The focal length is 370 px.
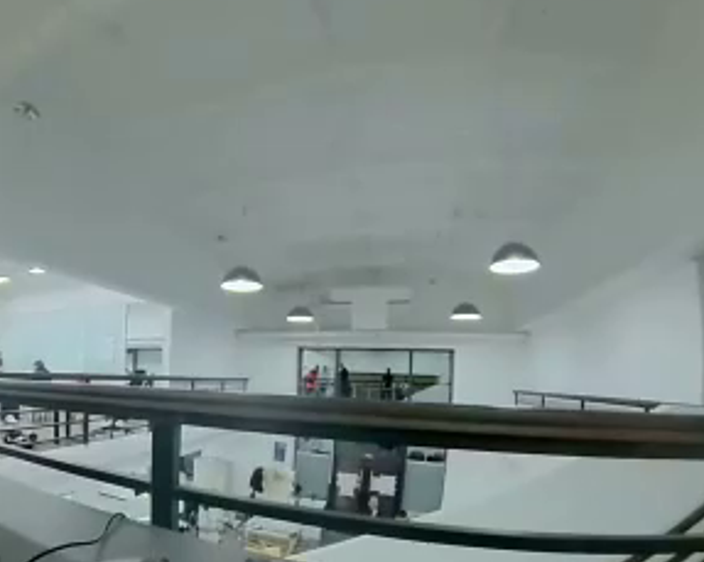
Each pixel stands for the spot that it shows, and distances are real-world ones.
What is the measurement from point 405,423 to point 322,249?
5.14 meters

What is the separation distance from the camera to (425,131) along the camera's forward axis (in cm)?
363.0

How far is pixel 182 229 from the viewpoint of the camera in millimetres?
4772

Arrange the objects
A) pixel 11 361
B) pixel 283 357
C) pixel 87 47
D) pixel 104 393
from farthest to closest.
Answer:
pixel 283 357 > pixel 11 361 > pixel 87 47 > pixel 104 393

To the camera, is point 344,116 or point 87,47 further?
point 344,116

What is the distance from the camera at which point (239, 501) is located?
64.7cm

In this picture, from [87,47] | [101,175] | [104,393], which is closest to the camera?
[104,393]

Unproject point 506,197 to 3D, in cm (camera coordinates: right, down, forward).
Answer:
(173.3, -95.3, 443.9)

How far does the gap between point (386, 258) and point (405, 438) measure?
541.1 cm

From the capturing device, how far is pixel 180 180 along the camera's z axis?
386.6cm

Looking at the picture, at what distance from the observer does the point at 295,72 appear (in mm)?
2969

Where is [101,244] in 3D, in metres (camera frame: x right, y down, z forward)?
(-3.109, -0.643, 4.121)

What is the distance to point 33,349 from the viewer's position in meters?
4.30

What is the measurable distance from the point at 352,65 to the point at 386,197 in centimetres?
180.8

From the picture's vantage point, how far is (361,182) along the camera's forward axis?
4.34m

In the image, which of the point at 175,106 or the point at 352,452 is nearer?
the point at 175,106

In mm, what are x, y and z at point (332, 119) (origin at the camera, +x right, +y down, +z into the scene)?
(-117, -1460, 3467)

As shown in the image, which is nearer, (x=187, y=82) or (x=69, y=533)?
(x=69, y=533)

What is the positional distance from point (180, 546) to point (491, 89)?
362.3cm

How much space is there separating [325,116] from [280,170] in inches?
33.57

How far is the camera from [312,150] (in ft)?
12.60

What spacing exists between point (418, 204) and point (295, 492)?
19.471 feet

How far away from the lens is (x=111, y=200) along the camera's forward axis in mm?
3756
